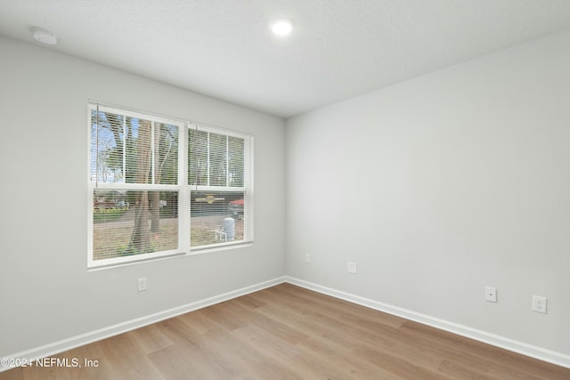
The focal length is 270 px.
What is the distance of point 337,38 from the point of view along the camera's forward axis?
217 cm

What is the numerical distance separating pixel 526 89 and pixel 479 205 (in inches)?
40.4

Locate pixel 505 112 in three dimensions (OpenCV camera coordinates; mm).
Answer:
(1909, -671, 2334)

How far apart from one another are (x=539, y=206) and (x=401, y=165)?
3.89 ft

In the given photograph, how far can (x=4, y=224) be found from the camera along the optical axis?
2.07 m

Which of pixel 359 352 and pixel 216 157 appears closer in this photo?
pixel 359 352

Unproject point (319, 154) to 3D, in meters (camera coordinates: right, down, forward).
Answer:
(0.49, -0.50, 3.81)

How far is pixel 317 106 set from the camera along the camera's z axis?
12.3 ft

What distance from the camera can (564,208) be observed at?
207 cm

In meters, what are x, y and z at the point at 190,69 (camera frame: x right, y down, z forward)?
(-0.94, -1.19, 2.67)

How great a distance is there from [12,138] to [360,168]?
3317mm

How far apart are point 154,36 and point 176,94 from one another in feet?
3.25

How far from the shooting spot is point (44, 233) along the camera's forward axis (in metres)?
2.24

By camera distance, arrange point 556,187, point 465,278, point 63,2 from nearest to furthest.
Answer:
1. point 63,2
2. point 556,187
3. point 465,278

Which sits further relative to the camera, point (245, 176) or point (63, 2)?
point (245, 176)

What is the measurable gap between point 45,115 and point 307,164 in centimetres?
291

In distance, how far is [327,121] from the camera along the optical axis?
371 cm

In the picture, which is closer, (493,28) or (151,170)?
(493,28)

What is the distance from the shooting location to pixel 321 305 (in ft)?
10.7

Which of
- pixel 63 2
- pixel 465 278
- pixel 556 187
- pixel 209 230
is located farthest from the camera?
pixel 209 230

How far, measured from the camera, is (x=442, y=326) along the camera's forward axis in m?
2.63

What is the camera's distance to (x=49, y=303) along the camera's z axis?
2.24 meters

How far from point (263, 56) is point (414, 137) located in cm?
177
